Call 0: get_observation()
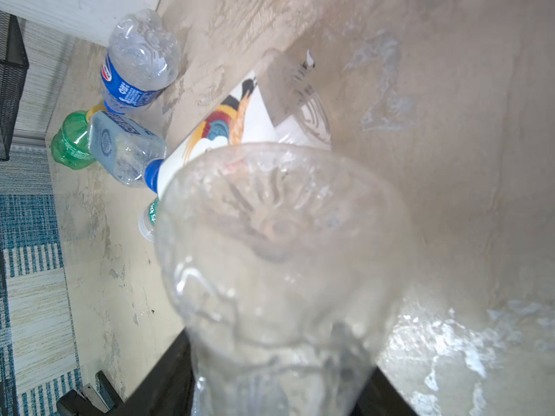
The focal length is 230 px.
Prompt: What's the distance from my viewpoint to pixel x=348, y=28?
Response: 153 millimeters.

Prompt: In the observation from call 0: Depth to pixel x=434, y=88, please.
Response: That's 130 millimeters.

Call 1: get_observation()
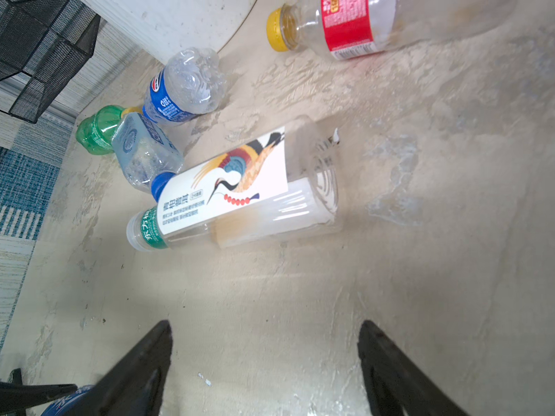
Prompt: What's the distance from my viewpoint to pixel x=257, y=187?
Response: Around 126 millimeters.

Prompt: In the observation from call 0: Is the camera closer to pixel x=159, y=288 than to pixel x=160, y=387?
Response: No

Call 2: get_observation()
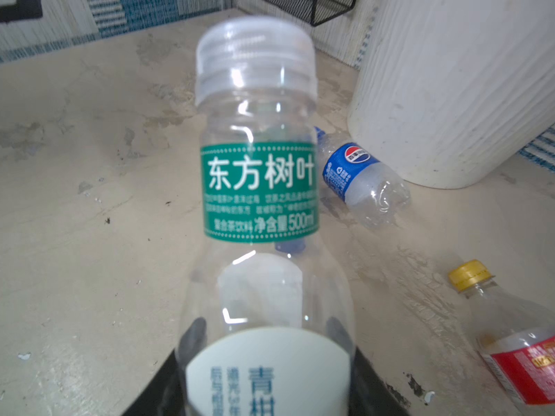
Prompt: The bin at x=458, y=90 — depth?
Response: Its depth is about 233 millimeters.

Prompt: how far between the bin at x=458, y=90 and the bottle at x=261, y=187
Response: Approximately 265 millimeters.

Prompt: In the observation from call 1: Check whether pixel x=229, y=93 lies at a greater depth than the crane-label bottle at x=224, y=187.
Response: Yes

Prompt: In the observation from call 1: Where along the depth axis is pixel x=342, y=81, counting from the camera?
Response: Approximately 197 millimeters.

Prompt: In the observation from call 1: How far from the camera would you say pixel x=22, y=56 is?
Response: Close to 484 millimeters.

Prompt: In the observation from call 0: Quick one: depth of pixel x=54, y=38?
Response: Its depth is about 453 millimeters.

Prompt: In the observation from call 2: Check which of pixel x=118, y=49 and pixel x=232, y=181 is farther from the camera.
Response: That would be pixel x=118, y=49.

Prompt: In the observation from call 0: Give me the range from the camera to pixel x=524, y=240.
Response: The camera is 115 millimeters from pixel x=524, y=240.

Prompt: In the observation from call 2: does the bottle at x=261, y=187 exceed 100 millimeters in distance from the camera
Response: No

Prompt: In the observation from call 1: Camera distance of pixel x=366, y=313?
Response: Pixel x=366, y=313 sits about 142 millimeters away.

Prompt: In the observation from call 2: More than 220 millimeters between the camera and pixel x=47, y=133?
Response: Yes

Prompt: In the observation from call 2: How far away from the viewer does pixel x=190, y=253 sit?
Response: I'd say 242 millimeters.

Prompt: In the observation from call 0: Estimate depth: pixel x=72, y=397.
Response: Pixel x=72, y=397 sits about 398 millimeters away.

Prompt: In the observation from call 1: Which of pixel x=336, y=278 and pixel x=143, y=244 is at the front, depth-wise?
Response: Pixel x=336, y=278 is the nearer one.

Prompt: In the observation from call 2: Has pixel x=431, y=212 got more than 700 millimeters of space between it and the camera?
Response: No

